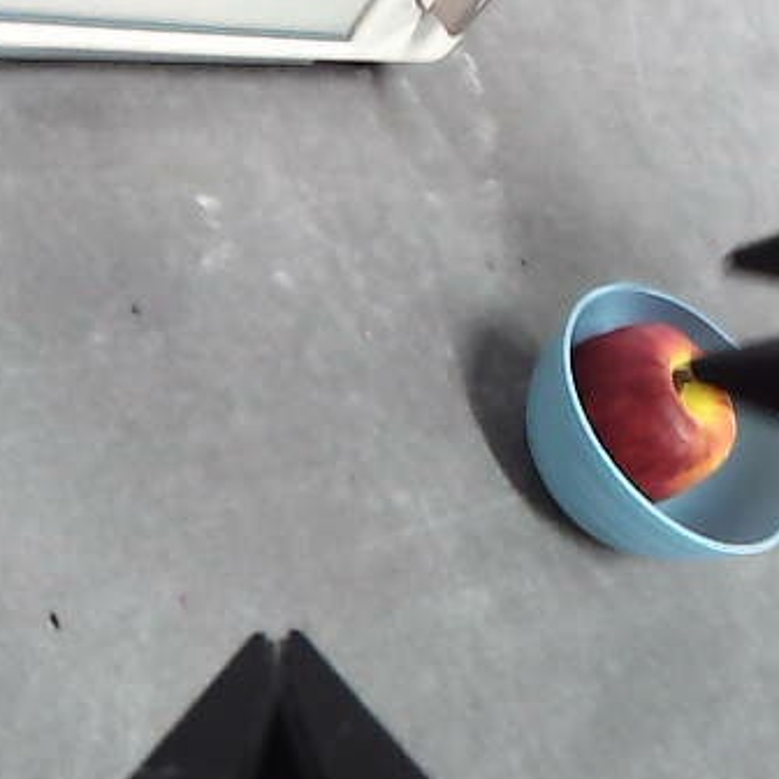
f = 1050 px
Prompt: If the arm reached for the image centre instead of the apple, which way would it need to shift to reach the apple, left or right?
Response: Right.

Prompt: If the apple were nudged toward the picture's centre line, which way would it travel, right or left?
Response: Left.

